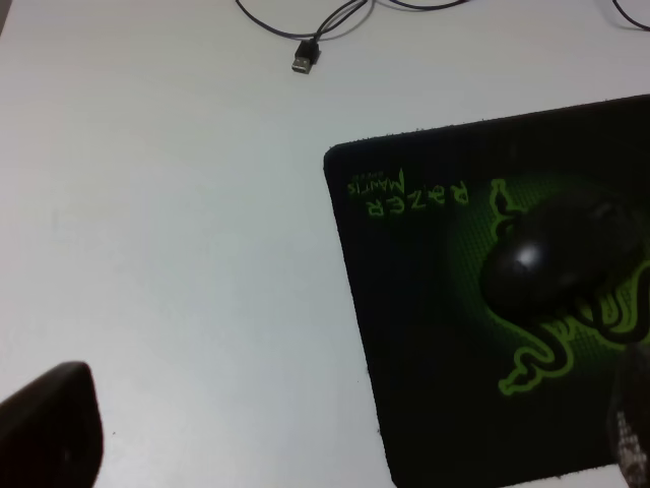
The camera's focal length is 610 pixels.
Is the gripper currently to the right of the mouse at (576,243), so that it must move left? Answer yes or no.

no

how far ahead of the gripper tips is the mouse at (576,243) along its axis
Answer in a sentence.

Measured along the approach axis, the fingertips are short of the mouse at (576,243) by 0.231 m.

